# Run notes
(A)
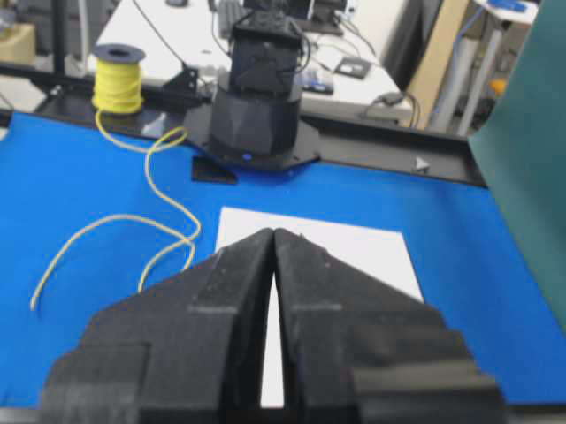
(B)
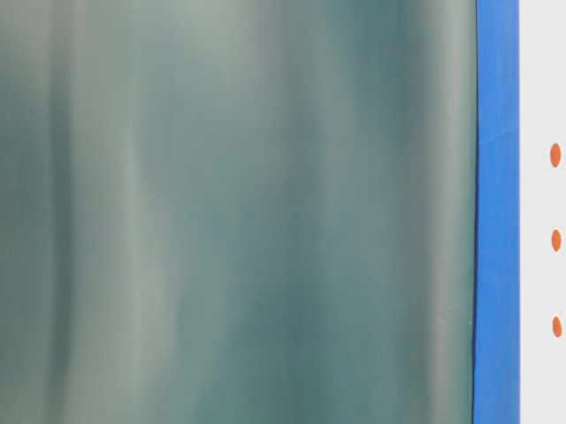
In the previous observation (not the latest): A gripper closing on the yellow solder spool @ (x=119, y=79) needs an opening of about 2.5 inches.
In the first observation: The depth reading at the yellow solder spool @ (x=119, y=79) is 30.4 inches.
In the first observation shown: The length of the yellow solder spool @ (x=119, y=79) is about 3.9 inches.
